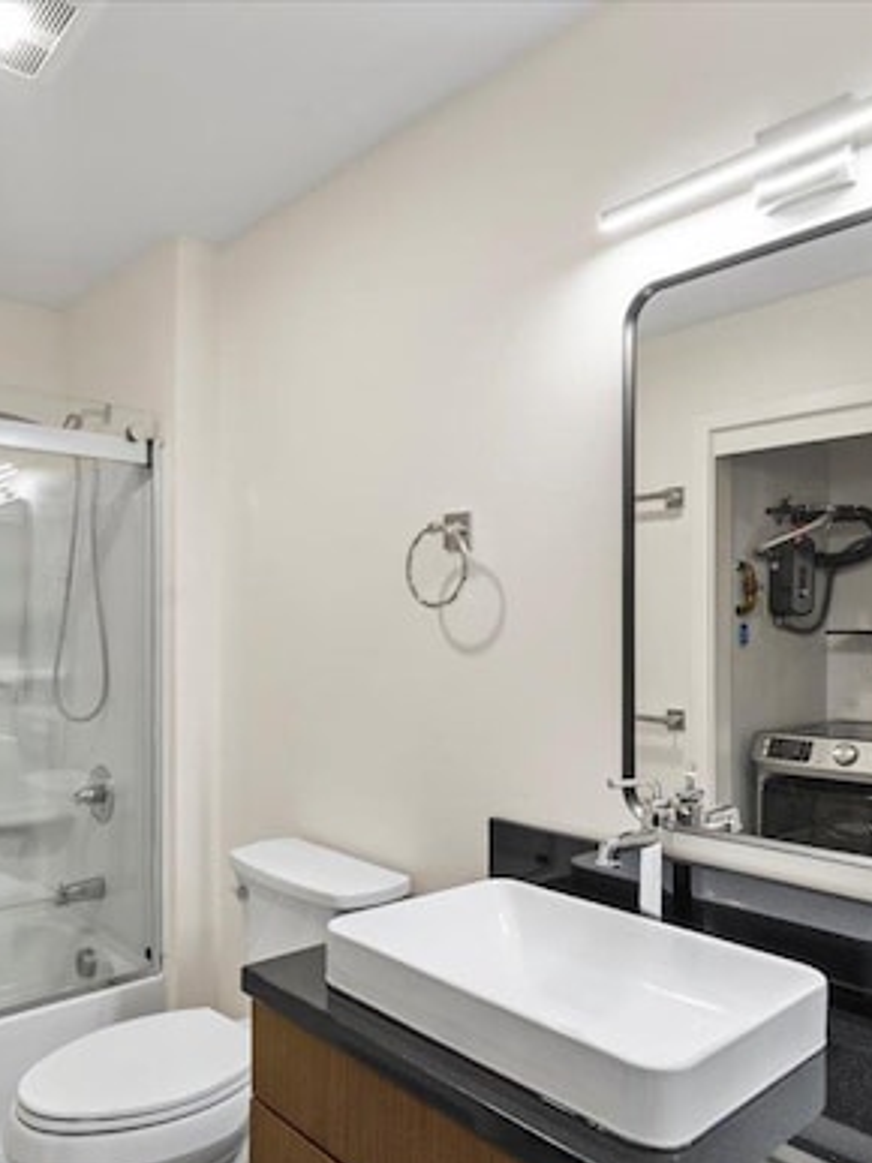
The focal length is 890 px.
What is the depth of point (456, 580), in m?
1.87
